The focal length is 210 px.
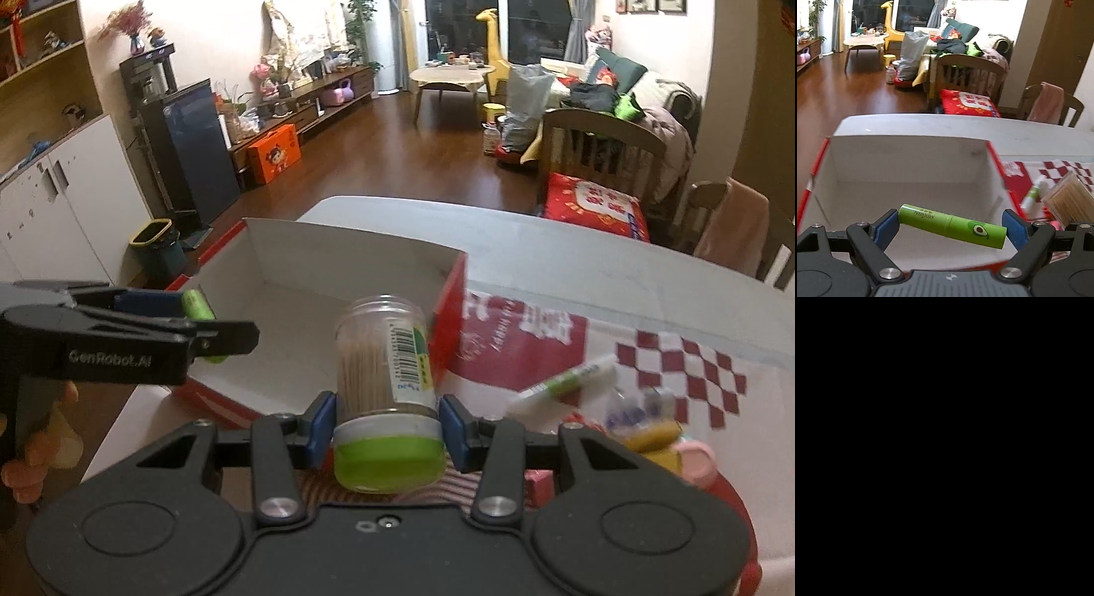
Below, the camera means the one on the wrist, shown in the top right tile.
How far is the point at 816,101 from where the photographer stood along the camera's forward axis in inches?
80.35

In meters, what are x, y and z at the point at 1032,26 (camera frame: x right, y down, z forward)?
(0.900, -1.308, 1.759)

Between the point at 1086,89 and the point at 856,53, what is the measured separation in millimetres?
3974

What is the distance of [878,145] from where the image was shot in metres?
0.331

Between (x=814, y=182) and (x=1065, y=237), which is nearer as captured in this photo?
(x=1065, y=237)

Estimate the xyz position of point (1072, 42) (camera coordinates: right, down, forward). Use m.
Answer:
(1.529, -1.336, 1.932)

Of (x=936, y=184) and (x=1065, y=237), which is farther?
(x=936, y=184)

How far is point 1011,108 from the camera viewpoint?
2.402m

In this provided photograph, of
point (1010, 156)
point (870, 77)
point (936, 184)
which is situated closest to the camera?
point (936, 184)

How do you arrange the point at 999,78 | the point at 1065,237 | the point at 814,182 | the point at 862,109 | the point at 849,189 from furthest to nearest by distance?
the point at 862,109, the point at 999,78, the point at 849,189, the point at 814,182, the point at 1065,237

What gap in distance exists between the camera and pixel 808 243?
0.075 metres

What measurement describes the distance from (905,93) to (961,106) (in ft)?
4.919

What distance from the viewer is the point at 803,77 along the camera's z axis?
260.4 centimetres

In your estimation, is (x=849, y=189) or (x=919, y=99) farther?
(x=919, y=99)

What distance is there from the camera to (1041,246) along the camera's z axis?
73 millimetres

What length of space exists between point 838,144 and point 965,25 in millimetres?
3250

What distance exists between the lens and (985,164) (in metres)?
0.357

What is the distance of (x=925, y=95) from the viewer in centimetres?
242.5

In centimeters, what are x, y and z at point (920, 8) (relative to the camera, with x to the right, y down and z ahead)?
(-57.4, -317.5, 386.8)

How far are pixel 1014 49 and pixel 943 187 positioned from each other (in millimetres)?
2031

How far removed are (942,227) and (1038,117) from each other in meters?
1.133

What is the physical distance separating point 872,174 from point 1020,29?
211.0 cm

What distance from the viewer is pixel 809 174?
1.248 metres
